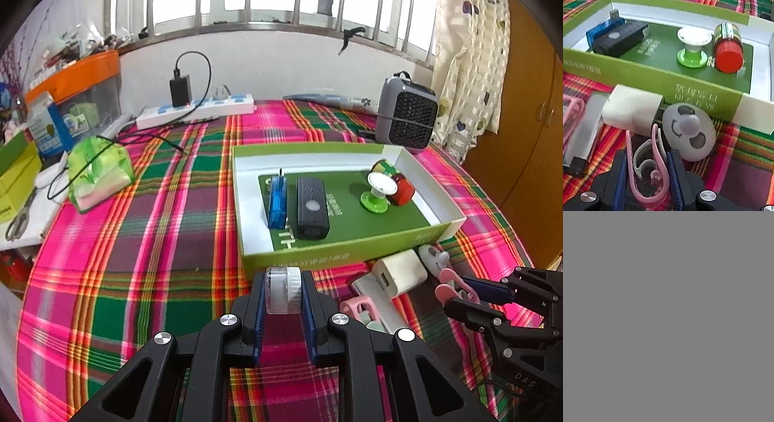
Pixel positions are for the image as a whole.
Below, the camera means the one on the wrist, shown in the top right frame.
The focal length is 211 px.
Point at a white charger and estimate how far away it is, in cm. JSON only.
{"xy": [631, 110], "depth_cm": 15.2}
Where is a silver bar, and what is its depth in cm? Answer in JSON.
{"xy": [583, 135], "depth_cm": 15.1}
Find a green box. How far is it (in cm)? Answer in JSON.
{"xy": [639, 76], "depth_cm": 16.8}
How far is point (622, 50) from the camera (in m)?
0.216
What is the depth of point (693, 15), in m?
0.253
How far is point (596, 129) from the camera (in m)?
0.156
